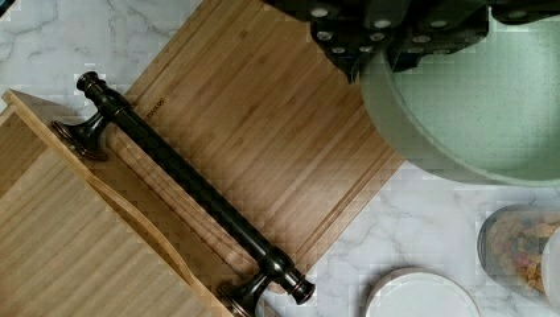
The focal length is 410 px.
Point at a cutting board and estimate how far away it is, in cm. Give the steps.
Pixel: (264, 119)
Opposite edges: (181, 29), (363, 205)
Apparent size = √((363 − 181)² + (205 − 29)²) = 253 px
Real size ≈ 30.2 cm
Distance from the camera = focal length × real size / apparent size = 410 × 30.2 / 253 = 48.9 cm
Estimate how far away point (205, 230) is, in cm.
47.3
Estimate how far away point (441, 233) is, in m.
0.474
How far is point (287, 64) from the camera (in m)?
0.478
